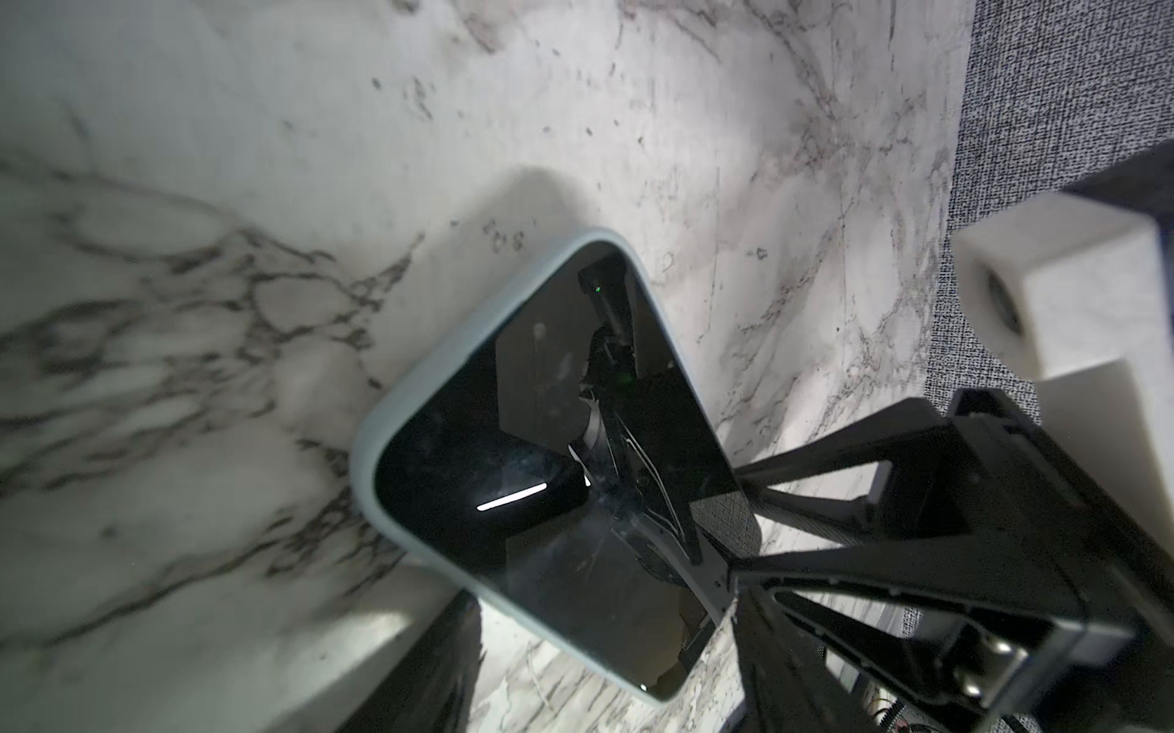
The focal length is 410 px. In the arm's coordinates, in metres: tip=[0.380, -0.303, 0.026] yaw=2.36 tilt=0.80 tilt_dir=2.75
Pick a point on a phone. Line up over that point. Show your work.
Phone: pixel (540, 466)
Going straight down, the gripper lands at: (571, 591)
Error right in the image: about -0.008 m
Error up in the image: about 0.032 m
Image right, in the arm's axes = (cos(yaw), sin(yaw)) = (cos(2.36), sin(2.36)) = (-0.710, 0.704)
Image up, in the arm's axes = (-sin(yaw), cos(yaw)) = (-0.704, -0.710)
Move = error right * image right + error up * image up = -0.008 * (-0.710, 0.704) + 0.032 * (-0.704, -0.710) = (-0.017, -0.028) m
New position = tip + move = (0.380, -0.303) + (-0.017, -0.028) = (0.363, -0.331) m
Distance to move = sqrt((-0.017)^2 + (-0.028)^2) = 0.033 m
Lined up already (within 0.02 m)? 0.033 >= 0.02, so no
